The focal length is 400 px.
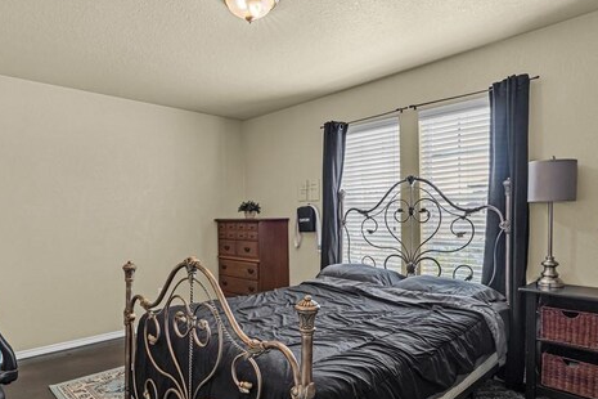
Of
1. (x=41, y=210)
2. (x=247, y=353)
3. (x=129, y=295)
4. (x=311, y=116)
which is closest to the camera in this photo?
(x=247, y=353)

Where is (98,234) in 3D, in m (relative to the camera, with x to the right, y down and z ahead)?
(-2.19, 0.39, 4.39)

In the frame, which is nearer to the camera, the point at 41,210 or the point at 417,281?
the point at 417,281

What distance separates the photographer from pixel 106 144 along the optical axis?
4.48 metres

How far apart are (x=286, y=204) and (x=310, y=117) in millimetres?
1101

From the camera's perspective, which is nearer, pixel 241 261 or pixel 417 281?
pixel 417 281

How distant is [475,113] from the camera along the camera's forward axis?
336 cm

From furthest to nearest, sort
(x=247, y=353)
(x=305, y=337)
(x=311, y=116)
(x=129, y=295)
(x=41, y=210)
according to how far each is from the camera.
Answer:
(x=311, y=116) → (x=41, y=210) → (x=129, y=295) → (x=247, y=353) → (x=305, y=337)

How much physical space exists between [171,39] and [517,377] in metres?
3.58

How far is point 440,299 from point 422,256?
2.82 ft

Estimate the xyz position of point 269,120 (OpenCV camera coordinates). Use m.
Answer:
(-0.39, -1.04, 5.38)

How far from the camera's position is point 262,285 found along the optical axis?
183 inches

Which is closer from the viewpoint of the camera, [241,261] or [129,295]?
[129,295]

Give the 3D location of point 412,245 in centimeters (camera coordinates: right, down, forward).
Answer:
(105, 43, 374)

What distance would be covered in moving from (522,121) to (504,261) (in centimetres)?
105

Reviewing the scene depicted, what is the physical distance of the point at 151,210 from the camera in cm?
482

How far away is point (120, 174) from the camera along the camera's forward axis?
180 inches

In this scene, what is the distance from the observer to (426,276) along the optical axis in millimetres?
3367

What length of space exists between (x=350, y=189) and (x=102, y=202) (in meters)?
2.72

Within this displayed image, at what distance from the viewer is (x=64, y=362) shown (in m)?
3.70

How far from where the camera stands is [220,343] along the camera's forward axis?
1.88m

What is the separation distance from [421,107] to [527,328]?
203cm

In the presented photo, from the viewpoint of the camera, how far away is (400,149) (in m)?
3.86
